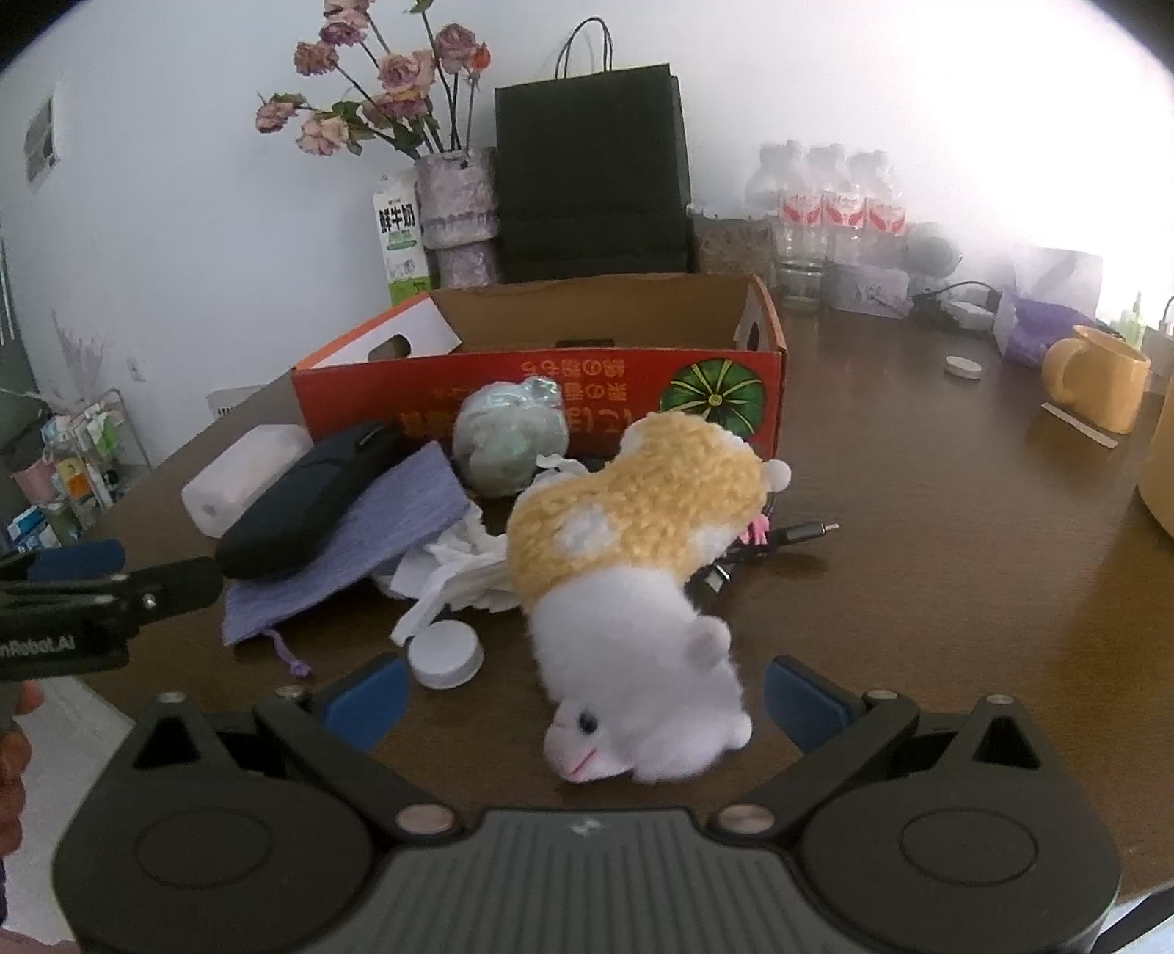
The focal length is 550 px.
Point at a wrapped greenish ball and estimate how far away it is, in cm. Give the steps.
Location: (511, 440)
Edge pixels: (452, 446), (568, 430)
Size in the image = √((568 - 452)² + (446 - 430)²) = 117 px
True size ≈ 6.3 cm
Depth = focal length × true size / size in the image = 550 × 6.3 / 117 = 29.6 cm
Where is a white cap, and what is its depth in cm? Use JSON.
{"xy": [444, 653], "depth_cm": 20.6}
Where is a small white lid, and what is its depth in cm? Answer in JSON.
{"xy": [961, 365], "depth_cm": 41.9}
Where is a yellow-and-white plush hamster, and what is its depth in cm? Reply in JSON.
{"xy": [637, 578], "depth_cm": 17.3}
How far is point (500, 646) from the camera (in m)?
0.221
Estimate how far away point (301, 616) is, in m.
0.242
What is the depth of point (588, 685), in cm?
15.7
